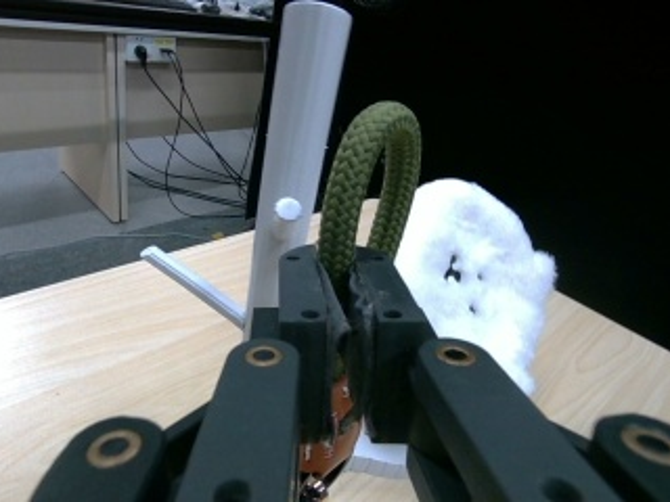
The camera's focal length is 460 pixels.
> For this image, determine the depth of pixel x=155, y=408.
Close to 30.2 centimeters.
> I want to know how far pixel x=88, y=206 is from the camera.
172.9 centimeters or so.
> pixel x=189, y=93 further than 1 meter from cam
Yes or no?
Yes.
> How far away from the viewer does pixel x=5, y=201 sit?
Pixel x=5, y=201 sits about 162.7 centimeters away.
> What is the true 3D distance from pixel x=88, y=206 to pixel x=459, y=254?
Best guess: 178.8 centimeters.
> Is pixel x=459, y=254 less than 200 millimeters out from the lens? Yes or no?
No.
